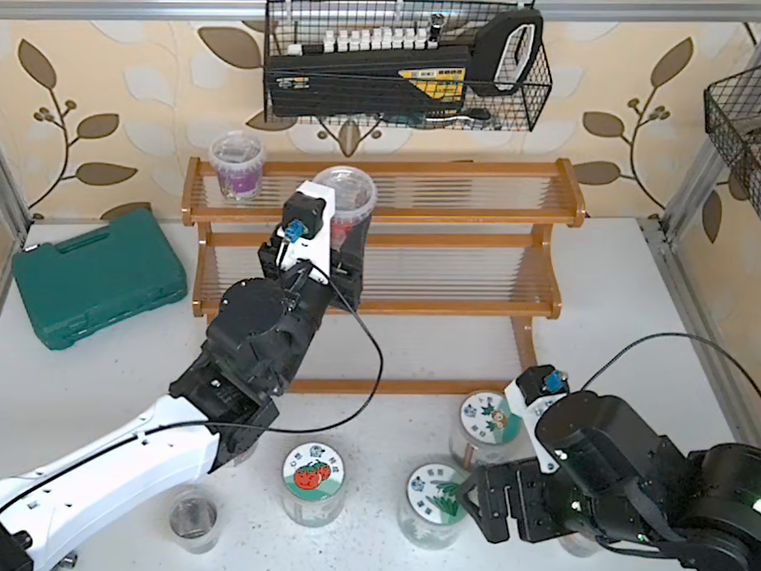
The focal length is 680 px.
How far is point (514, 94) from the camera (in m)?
0.946
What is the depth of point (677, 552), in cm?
47.1
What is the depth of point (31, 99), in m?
1.070
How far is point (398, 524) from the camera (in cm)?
88.0
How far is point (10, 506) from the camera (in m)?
0.441
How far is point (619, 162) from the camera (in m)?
1.169
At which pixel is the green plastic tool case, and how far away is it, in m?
(82, 286), 1.104 m
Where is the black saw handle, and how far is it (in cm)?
(497, 28), 84.0 cm
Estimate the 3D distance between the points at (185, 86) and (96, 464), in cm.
70.4
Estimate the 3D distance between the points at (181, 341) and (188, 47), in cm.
44.1
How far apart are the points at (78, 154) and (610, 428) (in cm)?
95.3
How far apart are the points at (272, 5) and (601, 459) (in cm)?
70.2
